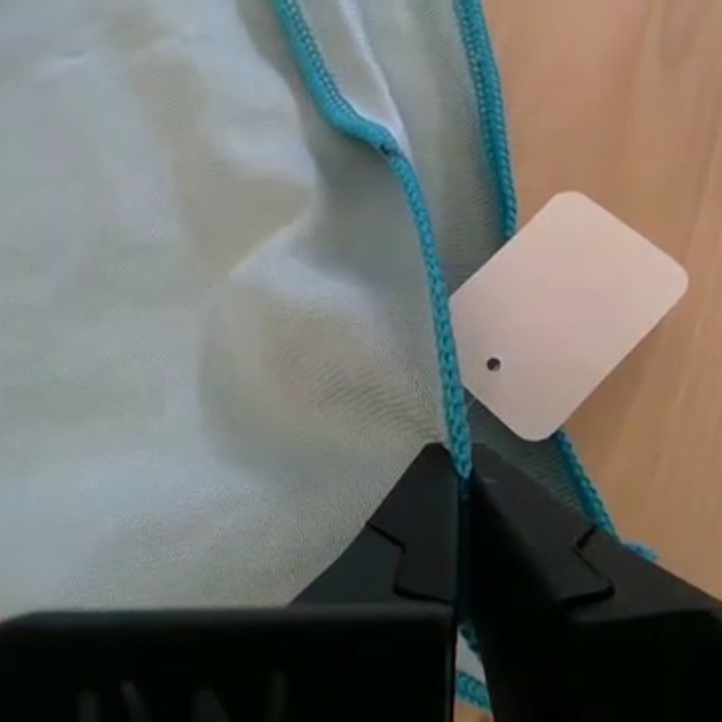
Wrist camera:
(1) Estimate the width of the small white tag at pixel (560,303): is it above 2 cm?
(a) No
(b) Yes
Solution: (b) Yes
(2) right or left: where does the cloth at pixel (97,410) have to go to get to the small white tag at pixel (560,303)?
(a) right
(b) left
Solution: (a) right
